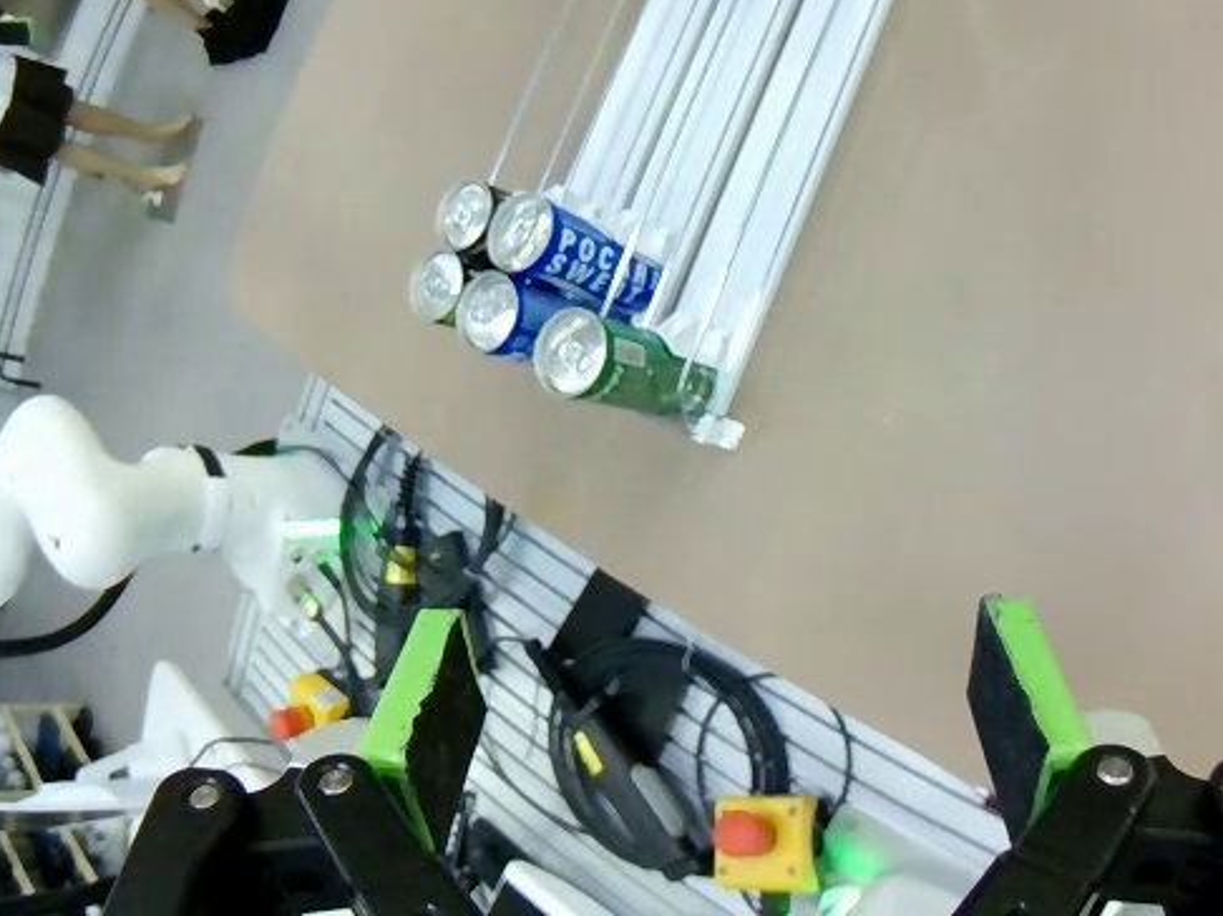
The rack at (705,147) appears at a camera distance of 26.3 in.
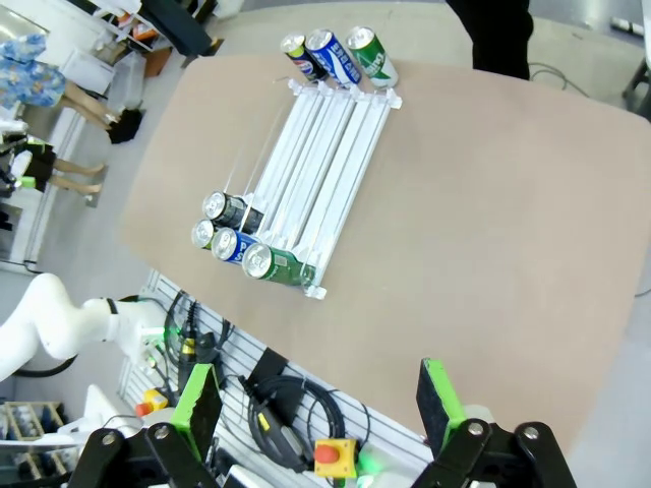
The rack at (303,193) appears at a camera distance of 26.3 in.
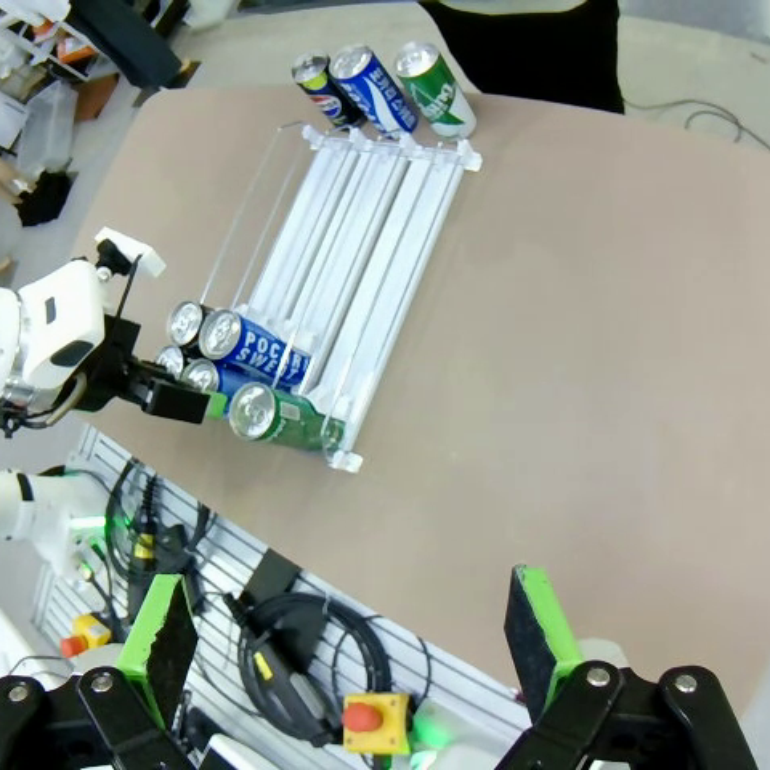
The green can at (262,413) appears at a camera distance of 20.2 in.
